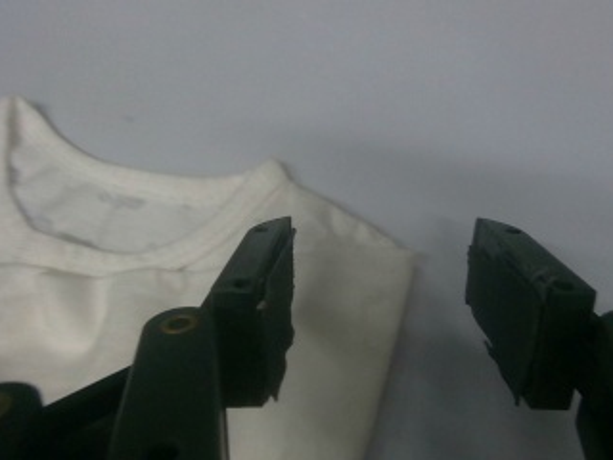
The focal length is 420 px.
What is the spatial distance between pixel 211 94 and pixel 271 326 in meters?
0.116

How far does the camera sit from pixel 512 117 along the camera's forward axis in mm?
133

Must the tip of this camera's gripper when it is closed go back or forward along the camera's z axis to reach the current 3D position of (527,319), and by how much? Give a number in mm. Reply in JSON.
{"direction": "back", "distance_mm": 44}

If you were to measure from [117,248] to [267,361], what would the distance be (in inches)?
3.49

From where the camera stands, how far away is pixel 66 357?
12.7 centimetres

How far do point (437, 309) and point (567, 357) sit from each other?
0.049m

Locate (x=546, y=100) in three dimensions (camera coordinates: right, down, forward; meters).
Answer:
(0.081, -0.044, 0.134)

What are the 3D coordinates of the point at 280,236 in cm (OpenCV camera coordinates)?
(-0.5, 0.1, 9.2)

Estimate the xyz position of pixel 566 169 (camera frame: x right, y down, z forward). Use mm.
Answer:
(80, -19, 122)

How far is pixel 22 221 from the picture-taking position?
0.155 m

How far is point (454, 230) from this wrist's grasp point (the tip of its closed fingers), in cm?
2.9

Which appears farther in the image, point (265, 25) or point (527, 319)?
point (265, 25)

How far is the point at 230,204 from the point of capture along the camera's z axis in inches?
5.53

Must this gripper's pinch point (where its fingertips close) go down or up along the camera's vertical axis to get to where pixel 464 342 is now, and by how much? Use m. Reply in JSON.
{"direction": "down", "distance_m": 0.023}

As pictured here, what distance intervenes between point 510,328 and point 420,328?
0.133 feet

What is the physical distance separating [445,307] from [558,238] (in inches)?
1.53

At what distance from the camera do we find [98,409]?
0.216 ft

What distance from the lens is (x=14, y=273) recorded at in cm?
14.5

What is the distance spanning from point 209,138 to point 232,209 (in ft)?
0.107

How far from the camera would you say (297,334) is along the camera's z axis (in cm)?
11.8

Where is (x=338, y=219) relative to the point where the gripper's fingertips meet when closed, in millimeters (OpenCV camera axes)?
(-8, -10, 18)

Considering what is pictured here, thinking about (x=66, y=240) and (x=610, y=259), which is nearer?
(x=610, y=259)

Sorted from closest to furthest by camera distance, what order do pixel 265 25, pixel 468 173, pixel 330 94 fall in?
pixel 468 173, pixel 330 94, pixel 265 25

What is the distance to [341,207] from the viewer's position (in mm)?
132

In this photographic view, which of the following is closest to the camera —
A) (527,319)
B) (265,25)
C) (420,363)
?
(527,319)

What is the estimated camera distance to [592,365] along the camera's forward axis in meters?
0.061

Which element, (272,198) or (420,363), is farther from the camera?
(272,198)
